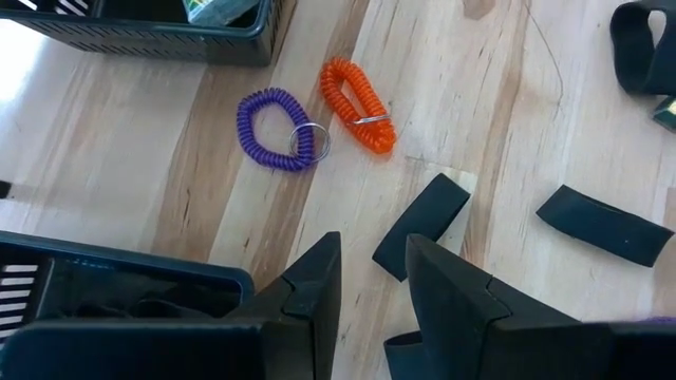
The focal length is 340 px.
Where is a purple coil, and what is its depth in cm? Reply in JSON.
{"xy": [268, 96], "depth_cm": 20.2}
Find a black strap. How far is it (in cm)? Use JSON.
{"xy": [644, 61], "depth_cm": 17.6}
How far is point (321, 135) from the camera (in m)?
0.199
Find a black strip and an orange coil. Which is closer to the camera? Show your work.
Black strip: pixel (597, 223), depth ≈ 16.1 cm
Orange coil: pixel (374, 133), depth ≈ 18.5 cm
Comparison: 16.1 < 18.5
Closer: black strip
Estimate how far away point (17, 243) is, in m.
0.146
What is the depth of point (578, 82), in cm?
19.1
